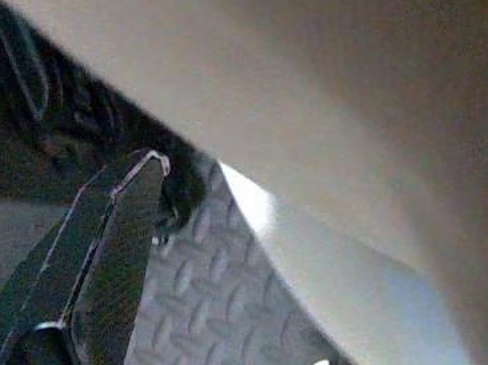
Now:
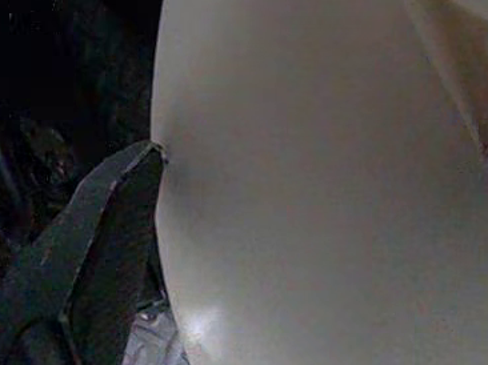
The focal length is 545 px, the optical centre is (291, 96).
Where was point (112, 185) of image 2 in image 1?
on the gripper
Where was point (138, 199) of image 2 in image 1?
on the gripper
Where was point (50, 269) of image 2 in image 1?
on the gripper
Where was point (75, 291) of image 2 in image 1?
on the gripper
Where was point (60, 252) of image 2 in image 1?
on the gripper
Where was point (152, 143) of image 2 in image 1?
on the gripper
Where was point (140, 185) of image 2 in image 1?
on the gripper
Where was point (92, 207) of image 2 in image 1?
on the gripper
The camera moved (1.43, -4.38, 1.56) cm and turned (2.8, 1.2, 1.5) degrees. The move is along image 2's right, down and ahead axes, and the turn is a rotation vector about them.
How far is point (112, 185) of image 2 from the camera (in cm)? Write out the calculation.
In image 1: it moves with the camera, so can't triangulate
Depth ≈ 8.5 cm
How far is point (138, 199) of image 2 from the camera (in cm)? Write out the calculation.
In image 1: it moves with the camera, so can't triangulate
Depth ≈ 9.4 cm
